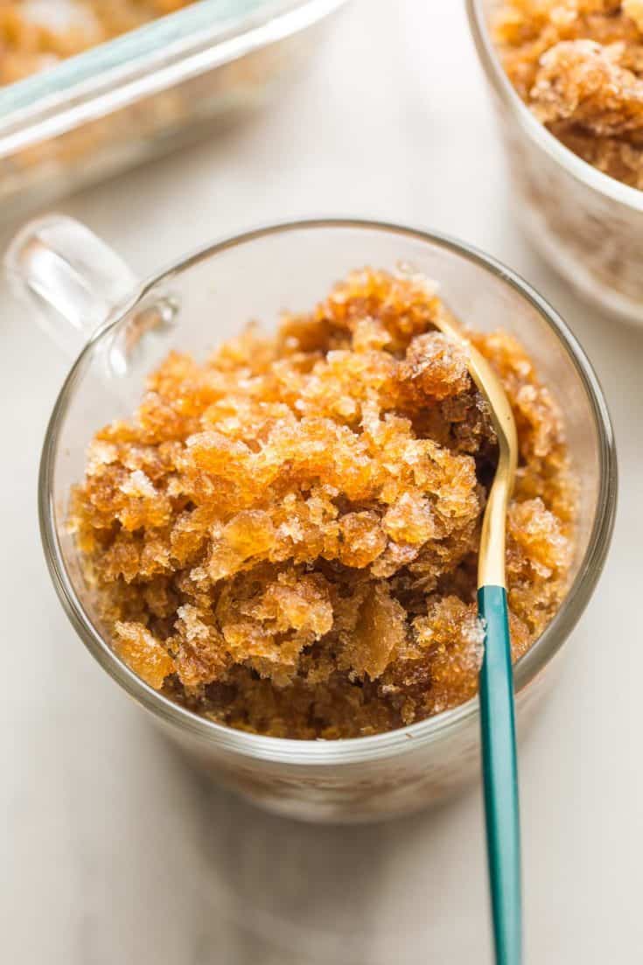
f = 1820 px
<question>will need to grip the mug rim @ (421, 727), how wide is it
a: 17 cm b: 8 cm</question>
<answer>b</answer>
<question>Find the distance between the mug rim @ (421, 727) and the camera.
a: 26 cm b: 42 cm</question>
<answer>a</answer>
